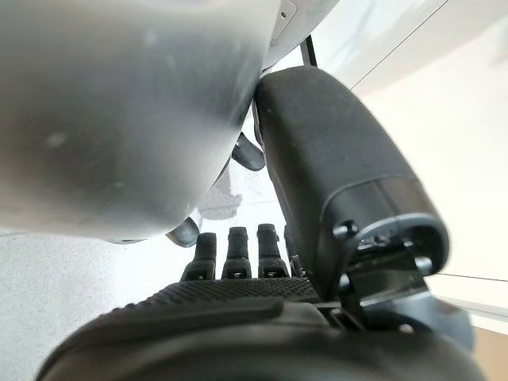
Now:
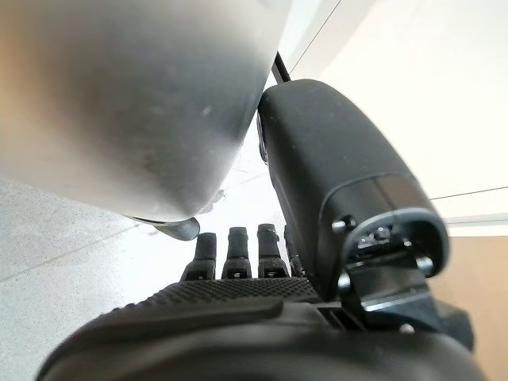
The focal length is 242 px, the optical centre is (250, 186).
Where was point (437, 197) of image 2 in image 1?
[454, 273]
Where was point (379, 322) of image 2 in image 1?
on the gripper
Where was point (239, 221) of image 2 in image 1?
hidden
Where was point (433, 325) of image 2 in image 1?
on the gripper
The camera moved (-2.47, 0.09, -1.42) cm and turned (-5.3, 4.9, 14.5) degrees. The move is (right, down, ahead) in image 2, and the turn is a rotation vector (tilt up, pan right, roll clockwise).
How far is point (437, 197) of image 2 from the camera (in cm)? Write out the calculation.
Match in image 1: (454, 273)
Lens distortion: small
With the camera's turn undone = (454, 273) rotated by (5.3, -4.9, -14.5) degrees = (429, 198)
Parallax in x = 429 - 437 = -8 px, too small to triangulate
Depth ≈ 47.5 cm
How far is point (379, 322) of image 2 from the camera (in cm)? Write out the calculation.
Match in image 1: it moves with the camera, so can't triangulate
Depth ≈ 4.8 cm
